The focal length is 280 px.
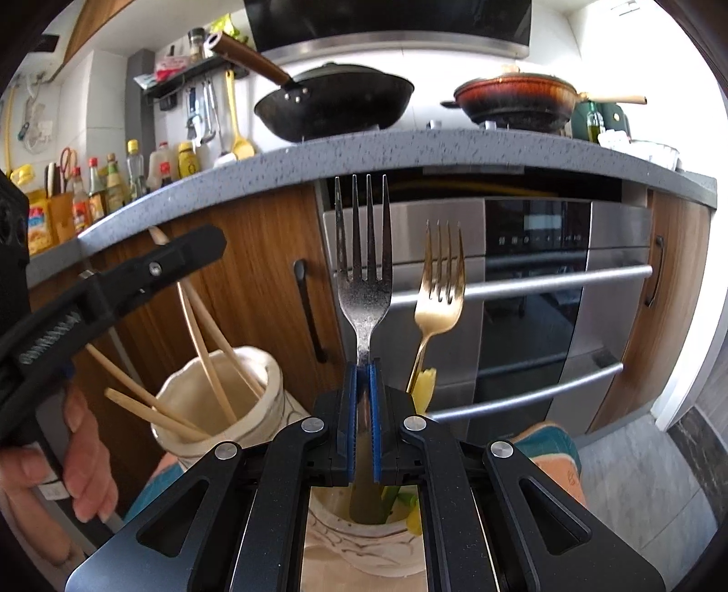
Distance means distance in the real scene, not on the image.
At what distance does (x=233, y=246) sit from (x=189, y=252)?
0.250m

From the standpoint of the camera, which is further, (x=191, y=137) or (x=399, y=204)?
(x=191, y=137)

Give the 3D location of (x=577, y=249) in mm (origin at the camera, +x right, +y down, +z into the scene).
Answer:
(322, -78, 328)

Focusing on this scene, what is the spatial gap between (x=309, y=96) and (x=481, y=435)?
708 mm

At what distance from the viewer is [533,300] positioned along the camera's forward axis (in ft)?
1.195

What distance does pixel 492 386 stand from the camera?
1.444 ft

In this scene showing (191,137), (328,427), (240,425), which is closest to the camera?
(328,427)

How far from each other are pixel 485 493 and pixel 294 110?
564mm

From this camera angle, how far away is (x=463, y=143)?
10.04 inches

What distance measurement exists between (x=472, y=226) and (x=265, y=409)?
1.008 ft

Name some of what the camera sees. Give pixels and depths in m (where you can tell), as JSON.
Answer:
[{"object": "steel oven", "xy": [546, 292]}, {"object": "chopstick holder", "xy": [221, 400], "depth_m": 0.149}, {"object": "gold fork", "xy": [439, 292], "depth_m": 0.150}, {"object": "silver fork", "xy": [365, 299], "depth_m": 0.145}]

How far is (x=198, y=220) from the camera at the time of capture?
0.314 meters

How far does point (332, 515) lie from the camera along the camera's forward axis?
95 mm

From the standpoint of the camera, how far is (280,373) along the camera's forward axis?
0.140 m

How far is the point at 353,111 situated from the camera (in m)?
0.444

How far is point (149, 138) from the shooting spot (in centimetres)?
67.4

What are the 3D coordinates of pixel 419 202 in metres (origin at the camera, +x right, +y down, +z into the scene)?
(0.065, -0.116, 0.312)

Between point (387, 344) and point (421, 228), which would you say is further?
point (387, 344)
